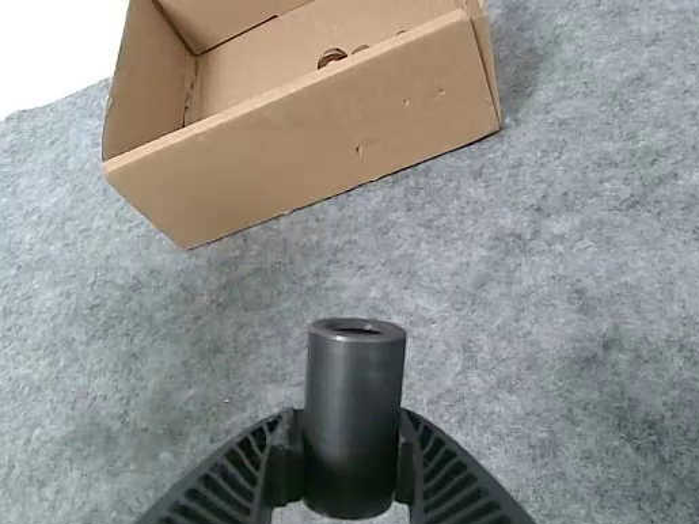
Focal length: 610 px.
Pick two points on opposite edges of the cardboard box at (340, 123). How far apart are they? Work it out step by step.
Actual size ≈ 20.3 cm
Opposite edges: (105, 123), (498, 123)
Size in pixels = 498 − 105 = 393 px
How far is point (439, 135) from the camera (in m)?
0.296
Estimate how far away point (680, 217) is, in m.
0.248
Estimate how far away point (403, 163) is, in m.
0.310
